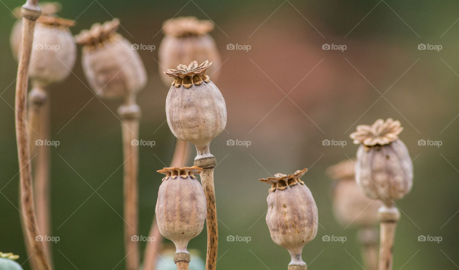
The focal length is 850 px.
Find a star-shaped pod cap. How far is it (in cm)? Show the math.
Position in the image: (377, 133)
Edge pixels: (351, 138), (402, 128)
Size in pixels = sqrt((402 - 351)^2 + (138 - 128)^2) = 52 px
True size ≈ 3.3 cm
Depth = focal length * true size / size in pixels = 850 * 3.3 / 52 = 53.9 cm
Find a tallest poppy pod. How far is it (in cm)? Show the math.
Position in the image: (195, 106)
Edge pixels: (188, 65), (204, 157)
Size in pixels = sqrt((204 - 188)^2 + (157 - 65)^2) = 93 px
True size ≈ 5.1 cm
Depth = focal length * true size / size in pixels = 850 * 5.1 / 93 = 46.6 cm
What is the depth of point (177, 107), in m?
0.465
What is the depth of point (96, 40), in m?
0.605
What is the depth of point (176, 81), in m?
0.472
